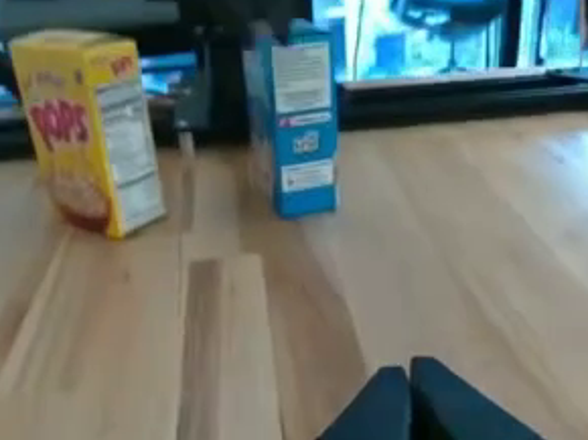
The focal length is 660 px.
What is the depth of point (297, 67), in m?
0.41
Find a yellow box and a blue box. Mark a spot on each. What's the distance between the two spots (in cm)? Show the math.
Yellow box: pixel (78, 65), depth: about 38.5 cm
Blue box: pixel (284, 69), depth: about 41.0 cm
Difference across the image: about 12.0 cm
Depth difference = 41.0 - 38.5 = 2.5 cm
Total distance = sqrt(difference across the image^2 + depth difference^2) = sqrt(12.0^2 + 2.5^2) = 12.3 cm
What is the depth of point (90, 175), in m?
0.42
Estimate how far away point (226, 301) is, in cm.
37.1
